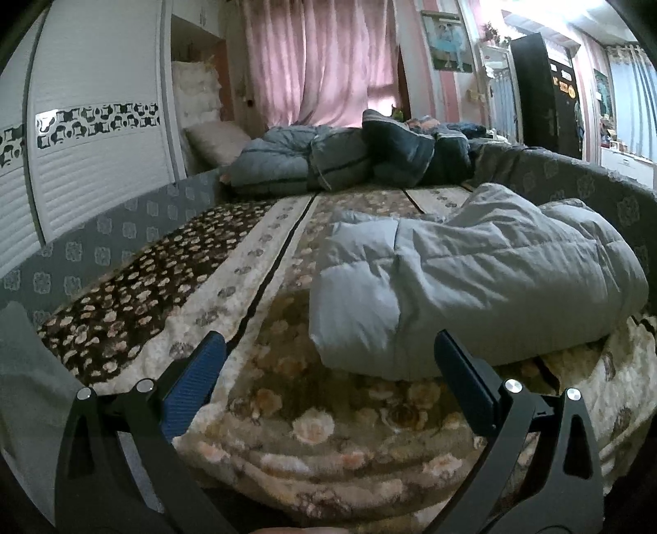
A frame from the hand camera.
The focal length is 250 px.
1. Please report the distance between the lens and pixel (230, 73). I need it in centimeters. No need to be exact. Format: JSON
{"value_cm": 181}
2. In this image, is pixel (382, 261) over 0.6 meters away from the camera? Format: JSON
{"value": false}
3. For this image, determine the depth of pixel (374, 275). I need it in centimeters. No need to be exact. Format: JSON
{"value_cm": 29}
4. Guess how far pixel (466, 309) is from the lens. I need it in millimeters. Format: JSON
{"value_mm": 237}
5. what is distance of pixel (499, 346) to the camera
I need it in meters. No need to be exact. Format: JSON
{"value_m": 0.23}
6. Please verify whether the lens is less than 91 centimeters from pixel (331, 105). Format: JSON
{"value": false}
